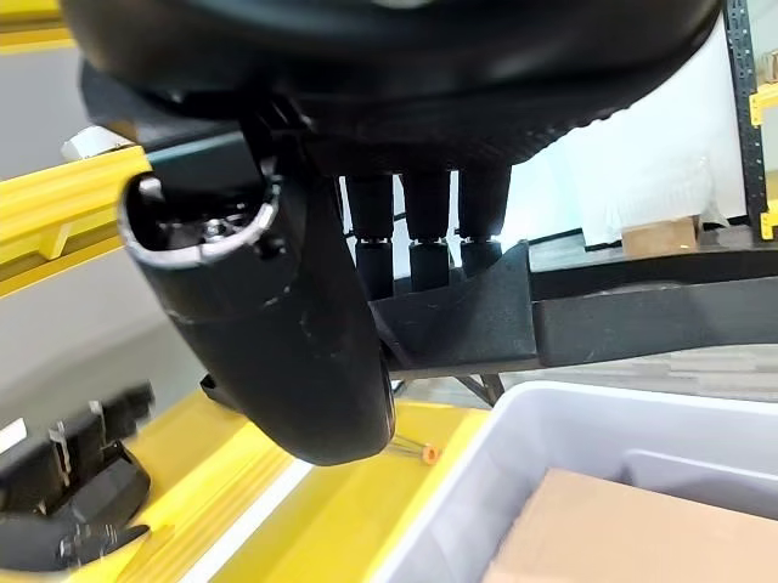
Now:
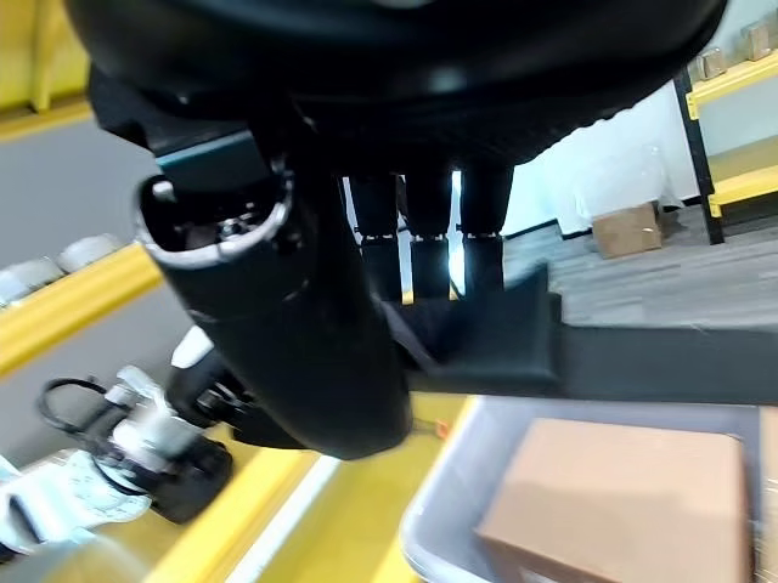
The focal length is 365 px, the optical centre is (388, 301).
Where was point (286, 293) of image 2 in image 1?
on the gripper
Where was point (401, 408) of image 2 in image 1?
on the gripper
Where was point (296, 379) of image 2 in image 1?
on the gripper
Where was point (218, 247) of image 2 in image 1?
moved
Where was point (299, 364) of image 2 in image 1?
on the gripper
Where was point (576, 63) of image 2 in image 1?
on the gripper
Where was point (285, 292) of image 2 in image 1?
on the gripper
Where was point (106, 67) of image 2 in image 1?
on the gripper
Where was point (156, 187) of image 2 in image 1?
on the gripper
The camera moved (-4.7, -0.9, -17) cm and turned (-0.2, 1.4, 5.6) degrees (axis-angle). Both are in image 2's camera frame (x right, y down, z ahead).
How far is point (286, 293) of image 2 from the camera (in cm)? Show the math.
Match in image 1: it moves with the camera, so can't triangulate
Depth by eye ≈ 6.3 cm
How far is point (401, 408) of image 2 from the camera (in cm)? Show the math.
Match in image 1: it moves with the camera, so can't triangulate
Depth by eye ≈ 9.2 cm
